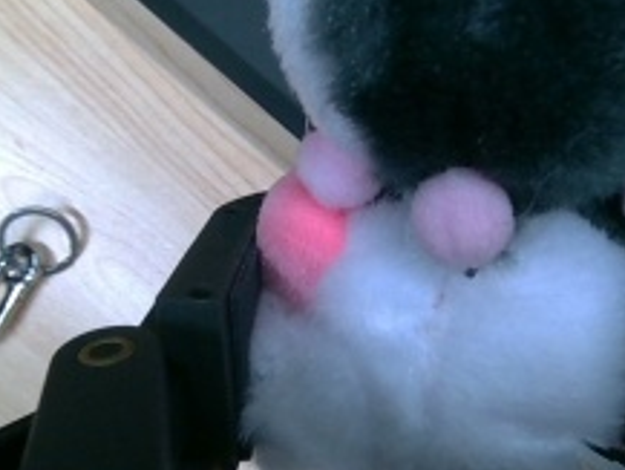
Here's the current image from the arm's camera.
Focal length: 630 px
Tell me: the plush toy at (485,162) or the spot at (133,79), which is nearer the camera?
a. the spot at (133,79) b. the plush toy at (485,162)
b
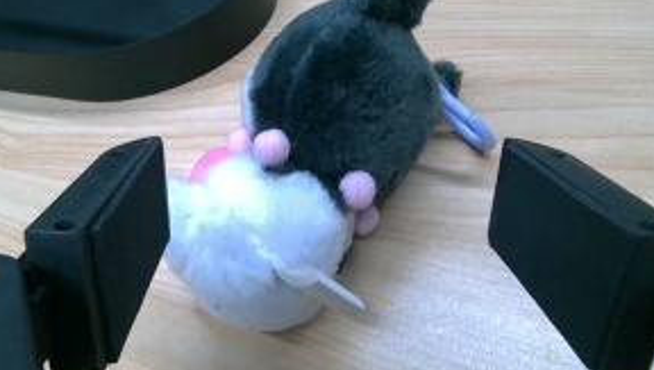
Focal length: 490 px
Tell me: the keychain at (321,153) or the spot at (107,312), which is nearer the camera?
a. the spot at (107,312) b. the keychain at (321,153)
a
